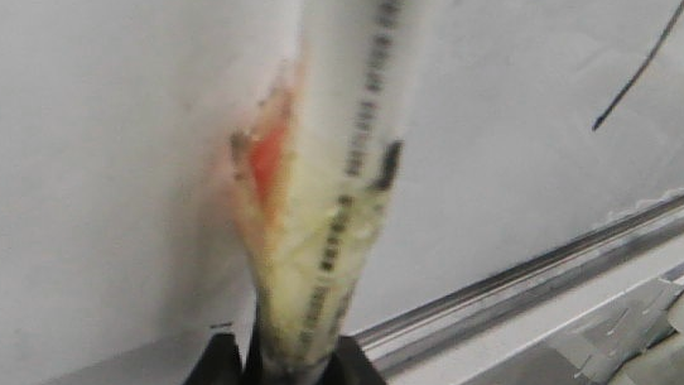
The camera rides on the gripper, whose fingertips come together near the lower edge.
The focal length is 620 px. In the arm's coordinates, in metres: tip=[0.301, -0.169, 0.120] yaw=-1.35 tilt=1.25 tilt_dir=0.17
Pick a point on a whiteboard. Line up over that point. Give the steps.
Whiteboard: at (72, 70)
Spot straight below the gripper: (282, 378)
Offset right in the image ≈ -0.037 m
Offset up in the image ≈ 0.001 m
Image right, in the arm's axes = (cos(yaw), sin(yaw)) = (cos(-1.35), sin(-1.35)) = (0.219, -0.976)
Image up, in the arm's axes = (-sin(yaw), cos(yaw)) = (0.976, 0.219)
Move = offset right × image right + offset up × image up = -0.037 × (0.219, -0.976) + 0.001 × (0.976, 0.219) = (-0.007, 0.036) m
New position = tip + move = (0.301, -0.169) + (-0.007, 0.036) = (0.294, -0.133) m
Distance to move = √((-0.007)² + 0.036²) = 0.037 m
Lined up already (within 0.02 m)? 0.037 ≥ 0.02, so no
